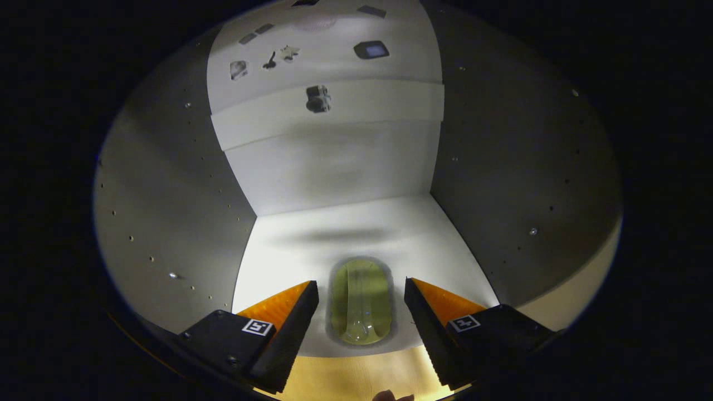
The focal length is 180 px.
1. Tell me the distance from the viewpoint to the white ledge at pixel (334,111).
21.3 centimeters
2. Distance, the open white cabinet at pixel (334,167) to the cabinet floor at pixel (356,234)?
12.3 centimeters
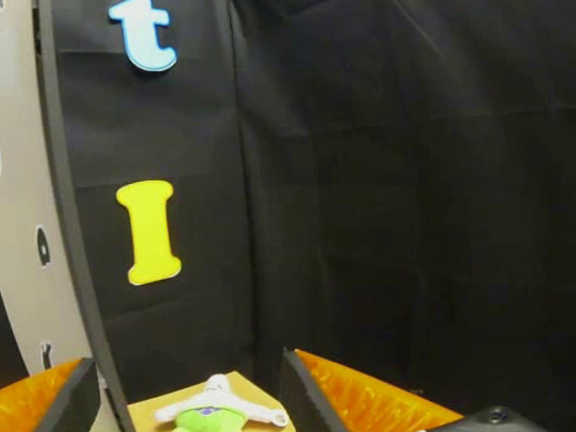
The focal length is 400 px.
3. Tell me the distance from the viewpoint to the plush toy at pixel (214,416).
68.0 centimeters
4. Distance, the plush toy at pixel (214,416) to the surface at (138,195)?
72.2 centimeters
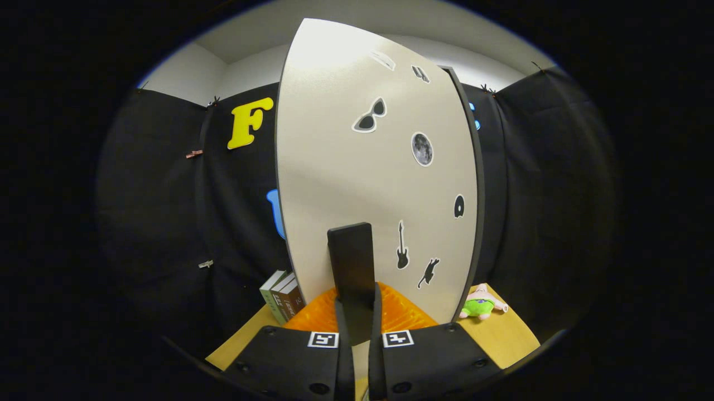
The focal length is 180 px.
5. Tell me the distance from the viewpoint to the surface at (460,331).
5.8 centimeters
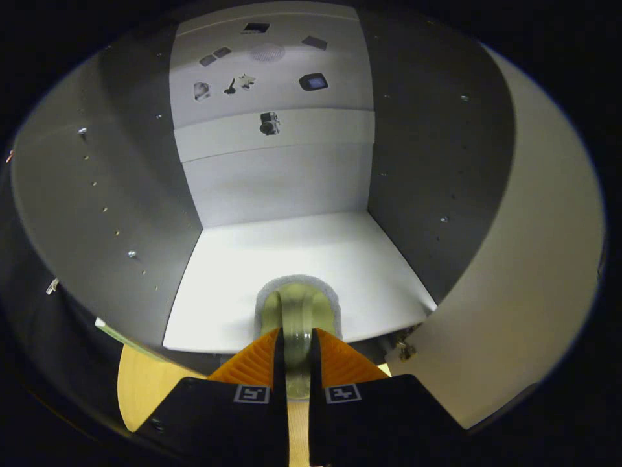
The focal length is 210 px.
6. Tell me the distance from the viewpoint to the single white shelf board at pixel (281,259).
32.2 centimeters
